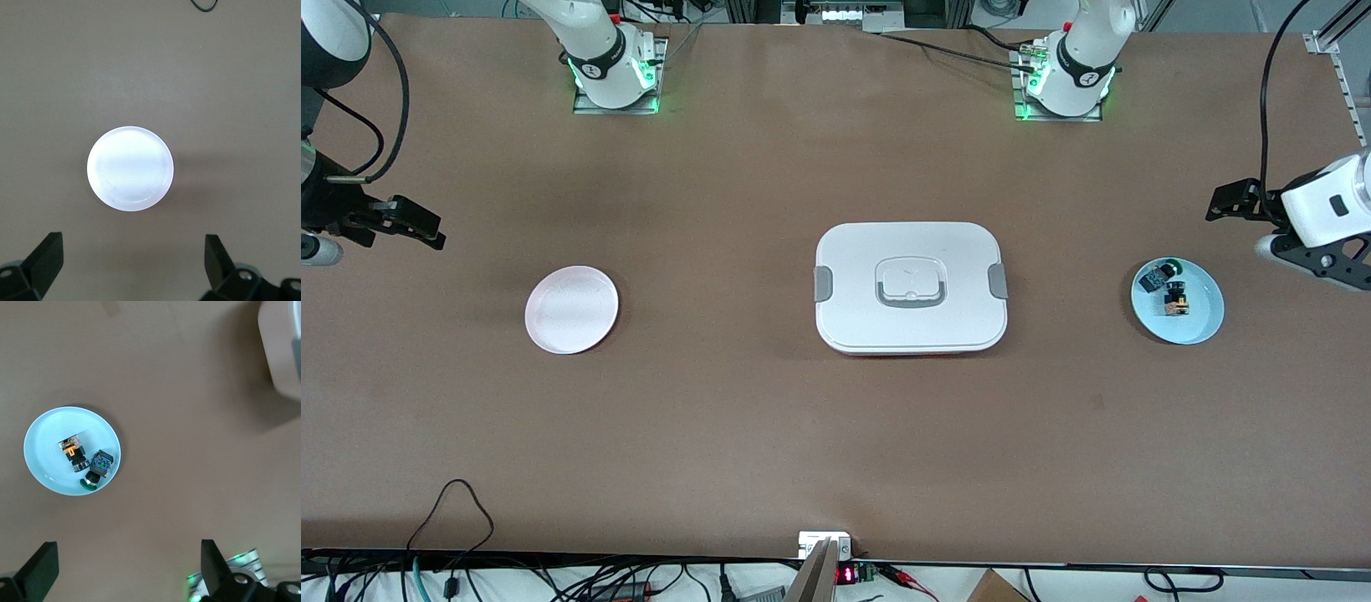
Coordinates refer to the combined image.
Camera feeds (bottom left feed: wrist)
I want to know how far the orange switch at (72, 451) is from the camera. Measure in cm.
44.5

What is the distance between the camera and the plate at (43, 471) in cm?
48.8

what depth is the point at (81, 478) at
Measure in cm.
50.5

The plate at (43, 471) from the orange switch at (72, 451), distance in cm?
9.3

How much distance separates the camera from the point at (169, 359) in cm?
45.2

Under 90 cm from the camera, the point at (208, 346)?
yes

